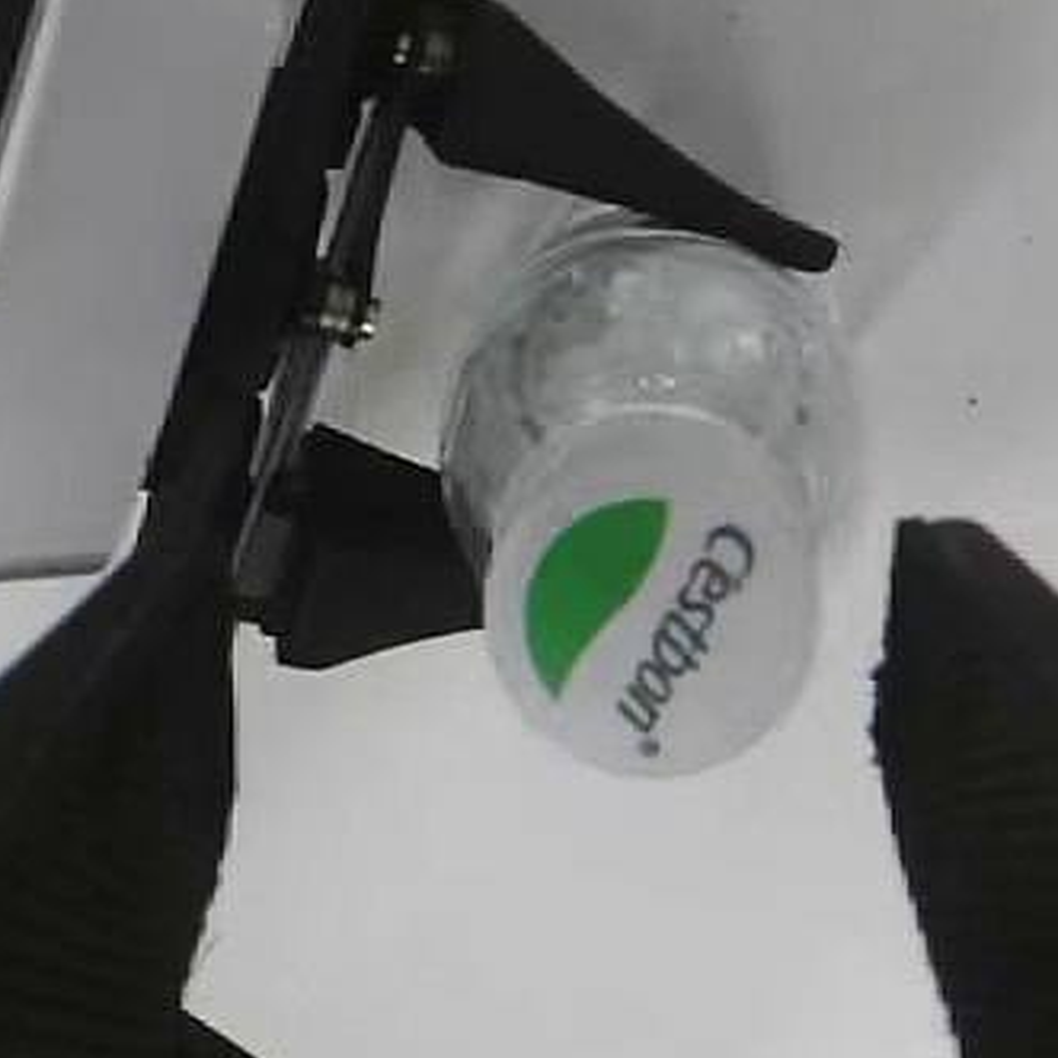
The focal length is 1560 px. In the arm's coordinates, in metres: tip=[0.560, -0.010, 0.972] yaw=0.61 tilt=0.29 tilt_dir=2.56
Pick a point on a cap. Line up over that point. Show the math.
Cap: pixel (656, 602)
Going straight down, the gripper lands at: (583, 570)
Gap right in the picture ~ 0.006 m
Gap up in the picture ~ -0.003 m
Picture right, in the arm's axes = (cos(yaw), sin(yaw)) = (cos(0.61), sin(0.61)) = (0.820, 0.573)
Picture up, in the arm's axes = (-sin(yaw), cos(yaw)) = (-0.573, 0.820)
Move = gap right * picture right + gap up * picture up = 0.006 * (0.820, 0.573) + (-0.003) * (-0.573, 0.820) = (0.007, 0.001) m
New position = tip + move = (0.560, -0.010) + (0.007, 0.001) = (0.567, -0.009) m
Distance to move = sqrt(0.007**2 + 0.001**2) = 0.007 m
Lined up before moving (within 0.02 m)? 0.007 < 0.02, so yes
